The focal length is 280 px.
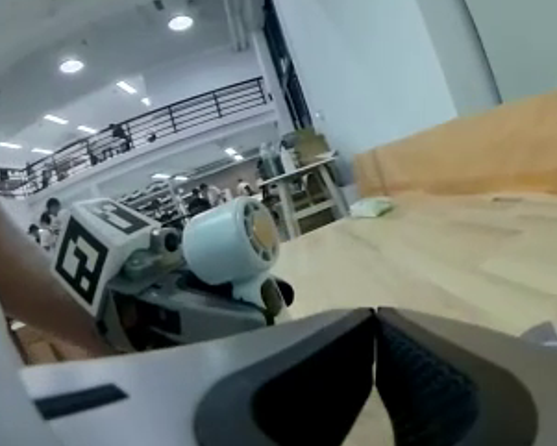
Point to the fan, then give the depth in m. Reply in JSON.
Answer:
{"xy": [230, 239], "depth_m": 0.208}

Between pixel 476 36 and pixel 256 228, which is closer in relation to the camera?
pixel 256 228

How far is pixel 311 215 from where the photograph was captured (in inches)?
103.78

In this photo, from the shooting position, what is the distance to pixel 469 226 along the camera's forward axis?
58.2cm

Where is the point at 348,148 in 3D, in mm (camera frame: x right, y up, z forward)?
(560, 609, 2205)

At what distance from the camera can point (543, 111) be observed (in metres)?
0.43

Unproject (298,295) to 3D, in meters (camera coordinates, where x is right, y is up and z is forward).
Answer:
(0.044, -0.174, 0.687)

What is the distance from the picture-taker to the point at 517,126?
52.4 cm

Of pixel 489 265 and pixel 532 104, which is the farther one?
pixel 532 104

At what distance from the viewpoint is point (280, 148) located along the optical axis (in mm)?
2193

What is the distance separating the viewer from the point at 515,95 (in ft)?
2.28

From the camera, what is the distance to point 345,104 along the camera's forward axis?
1.93m

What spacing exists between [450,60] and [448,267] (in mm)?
792

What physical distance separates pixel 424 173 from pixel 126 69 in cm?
591.0

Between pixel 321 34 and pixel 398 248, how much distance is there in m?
1.93

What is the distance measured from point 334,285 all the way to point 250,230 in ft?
1.55

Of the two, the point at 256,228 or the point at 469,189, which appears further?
the point at 469,189

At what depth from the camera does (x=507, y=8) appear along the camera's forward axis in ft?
1.80
